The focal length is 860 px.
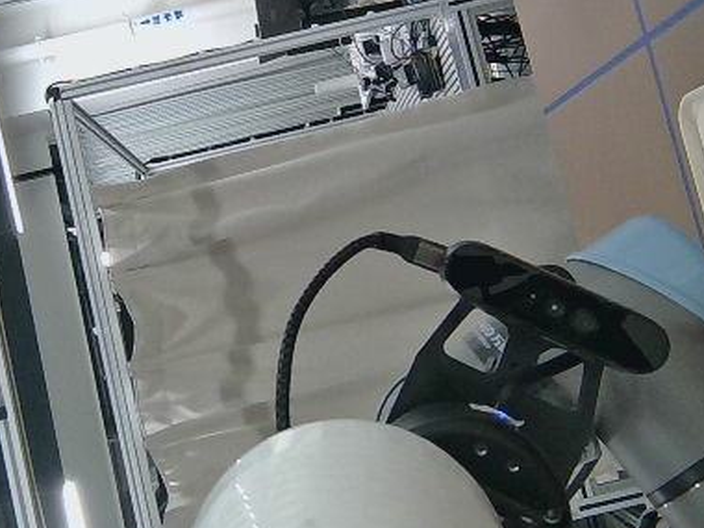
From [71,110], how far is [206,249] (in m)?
0.472

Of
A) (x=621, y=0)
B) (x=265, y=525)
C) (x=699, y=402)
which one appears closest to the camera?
(x=265, y=525)

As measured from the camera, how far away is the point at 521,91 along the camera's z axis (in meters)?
1.944

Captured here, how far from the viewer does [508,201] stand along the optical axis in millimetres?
1940

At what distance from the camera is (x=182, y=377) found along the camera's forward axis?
1.912 meters

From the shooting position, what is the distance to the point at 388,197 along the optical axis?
193.1 cm

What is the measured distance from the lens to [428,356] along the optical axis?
0.352 metres

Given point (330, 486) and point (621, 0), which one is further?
point (621, 0)

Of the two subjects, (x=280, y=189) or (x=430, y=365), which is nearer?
(x=430, y=365)

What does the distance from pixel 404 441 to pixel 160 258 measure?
1.738 m

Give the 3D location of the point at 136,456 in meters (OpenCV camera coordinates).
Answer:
(-0.472, 0.421, 1.860)

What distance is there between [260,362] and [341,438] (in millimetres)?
1708

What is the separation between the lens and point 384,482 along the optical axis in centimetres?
21.6

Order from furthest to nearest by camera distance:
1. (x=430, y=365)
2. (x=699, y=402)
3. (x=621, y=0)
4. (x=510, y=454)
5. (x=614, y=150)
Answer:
1. (x=614, y=150)
2. (x=621, y=0)
3. (x=699, y=402)
4. (x=430, y=365)
5. (x=510, y=454)

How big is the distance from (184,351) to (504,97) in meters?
0.918

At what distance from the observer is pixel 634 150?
42.49 inches

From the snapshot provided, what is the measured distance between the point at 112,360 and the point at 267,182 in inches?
20.67

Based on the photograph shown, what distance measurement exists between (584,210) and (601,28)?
30.7 cm

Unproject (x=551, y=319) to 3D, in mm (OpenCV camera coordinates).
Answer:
(77, 21, 343)

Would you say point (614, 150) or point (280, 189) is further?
point (280, 189)

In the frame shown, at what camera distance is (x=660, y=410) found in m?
0.401

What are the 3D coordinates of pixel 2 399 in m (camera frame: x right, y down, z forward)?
(-0.534, 0.208, 1.282)

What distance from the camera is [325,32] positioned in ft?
6.561
